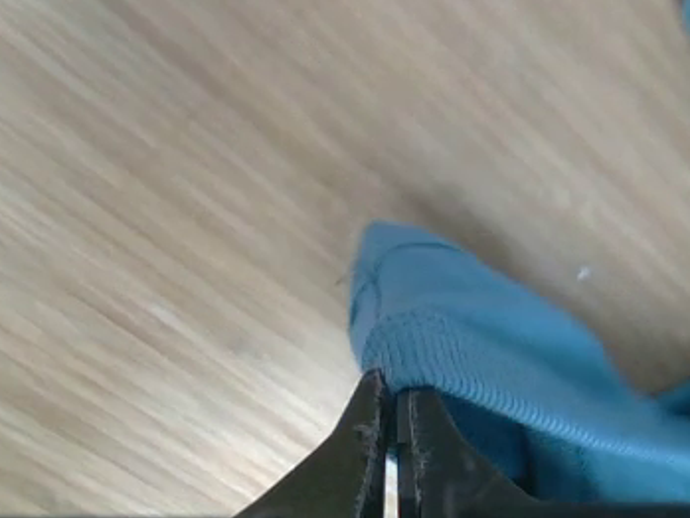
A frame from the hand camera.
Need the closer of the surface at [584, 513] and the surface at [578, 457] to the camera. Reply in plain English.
Looks like the surface at [584, 513].
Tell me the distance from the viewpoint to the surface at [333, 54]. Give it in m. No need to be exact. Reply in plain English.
Roughly 0.20 m.
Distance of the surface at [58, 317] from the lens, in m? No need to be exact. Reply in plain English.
I'd say 0.21 m.
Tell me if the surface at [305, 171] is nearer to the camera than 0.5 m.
yep
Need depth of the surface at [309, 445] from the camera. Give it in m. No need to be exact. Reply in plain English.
0.23 m or so.
